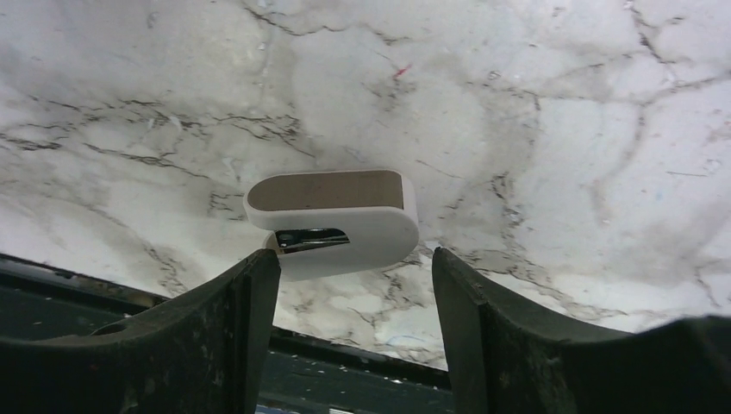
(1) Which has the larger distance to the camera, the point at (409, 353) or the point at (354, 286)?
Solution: The point at (409, 353).
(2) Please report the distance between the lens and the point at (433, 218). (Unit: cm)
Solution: Around 16.7 centimeters.
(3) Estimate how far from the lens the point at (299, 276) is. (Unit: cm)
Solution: Roughly 15.2 centimeters.
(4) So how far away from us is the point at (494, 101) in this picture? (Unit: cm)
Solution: I'd estimate 13.8 centimeters.
